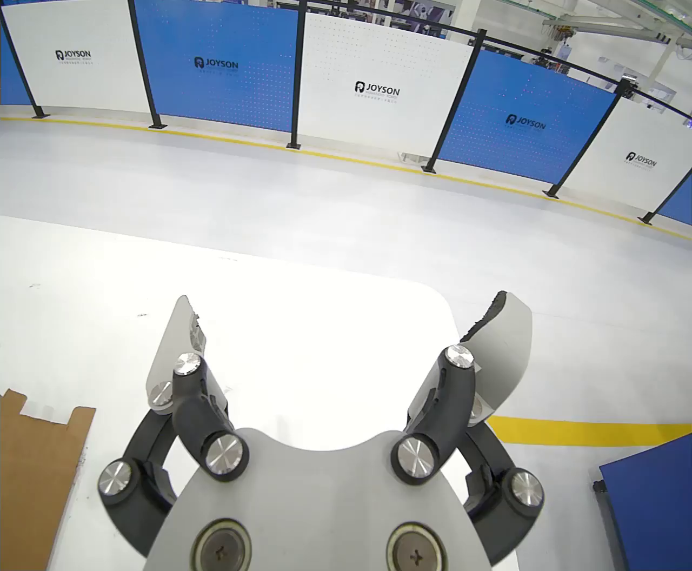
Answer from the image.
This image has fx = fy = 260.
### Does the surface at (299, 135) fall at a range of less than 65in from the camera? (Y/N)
N

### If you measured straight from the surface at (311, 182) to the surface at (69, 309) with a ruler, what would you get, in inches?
74.9

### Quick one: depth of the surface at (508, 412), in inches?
39.7

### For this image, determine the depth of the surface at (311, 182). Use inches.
80.3

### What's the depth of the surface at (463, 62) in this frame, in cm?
190.0

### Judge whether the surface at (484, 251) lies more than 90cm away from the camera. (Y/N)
Y

